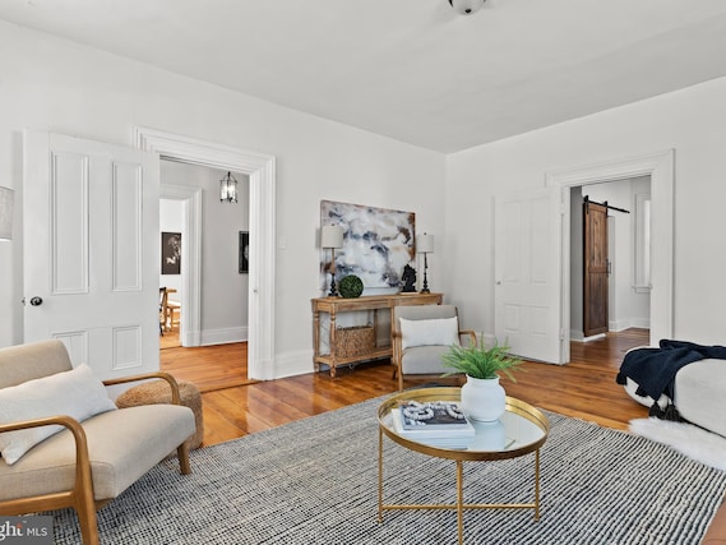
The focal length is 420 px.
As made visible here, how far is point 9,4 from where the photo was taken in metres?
2.66

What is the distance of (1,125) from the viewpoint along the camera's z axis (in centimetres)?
281

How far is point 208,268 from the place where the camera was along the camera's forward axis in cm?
604

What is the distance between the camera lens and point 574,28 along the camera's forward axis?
2819 mm

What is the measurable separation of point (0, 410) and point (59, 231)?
5.36 feet

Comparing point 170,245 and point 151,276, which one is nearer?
point 151,276

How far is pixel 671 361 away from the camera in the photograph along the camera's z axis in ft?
9.92

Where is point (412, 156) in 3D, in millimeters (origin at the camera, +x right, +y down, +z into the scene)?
(647, -1501, 5463)

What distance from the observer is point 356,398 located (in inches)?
139

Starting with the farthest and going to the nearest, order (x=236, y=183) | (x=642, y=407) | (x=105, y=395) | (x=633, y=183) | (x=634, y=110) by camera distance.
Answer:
(x=633, y=183) > (x=236, y=183) > (x=634, y=110) > (x=642, y=407) > (x=105, y=395)

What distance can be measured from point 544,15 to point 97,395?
11.0 ft

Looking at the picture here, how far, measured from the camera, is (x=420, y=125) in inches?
186

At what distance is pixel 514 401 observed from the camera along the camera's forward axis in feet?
6.71

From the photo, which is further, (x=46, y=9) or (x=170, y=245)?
(x=170, y=245)

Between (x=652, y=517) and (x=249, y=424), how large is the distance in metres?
2.35

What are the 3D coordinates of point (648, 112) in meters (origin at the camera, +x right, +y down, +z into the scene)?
(2.72, -1.51, 3.96)

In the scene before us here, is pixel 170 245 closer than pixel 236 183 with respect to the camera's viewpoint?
No

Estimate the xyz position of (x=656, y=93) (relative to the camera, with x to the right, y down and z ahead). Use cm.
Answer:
(271, -165, 385)

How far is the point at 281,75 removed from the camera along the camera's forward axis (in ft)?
11.7

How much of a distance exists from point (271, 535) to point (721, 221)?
4.16 m

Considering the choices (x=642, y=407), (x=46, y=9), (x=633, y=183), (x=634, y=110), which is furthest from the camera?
(x=633, y=183)

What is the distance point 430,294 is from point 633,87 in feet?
9.43

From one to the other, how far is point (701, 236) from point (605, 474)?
8.66ft
